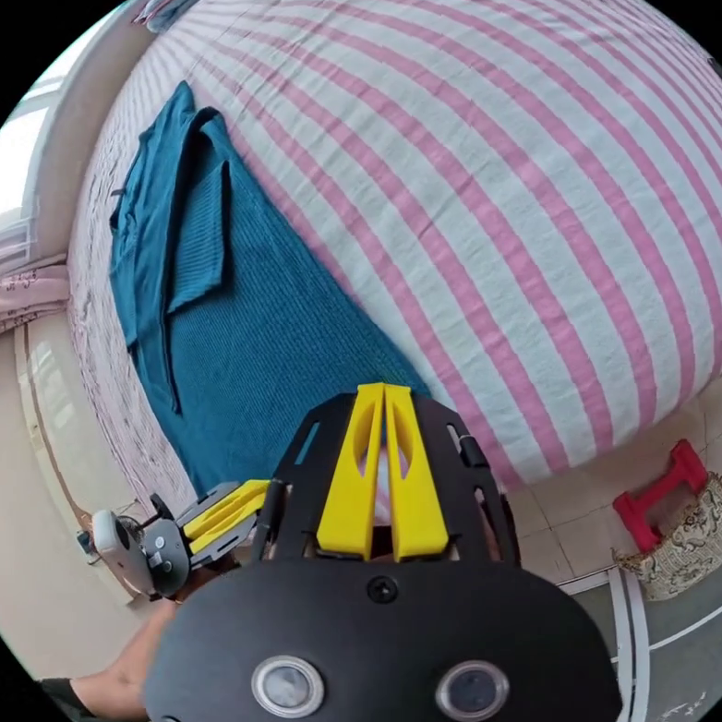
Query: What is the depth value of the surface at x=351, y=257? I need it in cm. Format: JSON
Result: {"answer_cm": 17.8}
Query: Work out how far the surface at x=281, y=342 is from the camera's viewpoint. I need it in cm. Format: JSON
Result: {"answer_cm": 22.4}
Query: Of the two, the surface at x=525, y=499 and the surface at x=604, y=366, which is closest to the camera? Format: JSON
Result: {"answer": "surface at x=604, y=366"}
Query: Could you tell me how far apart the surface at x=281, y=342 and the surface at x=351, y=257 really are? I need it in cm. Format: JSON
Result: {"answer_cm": 9.6}
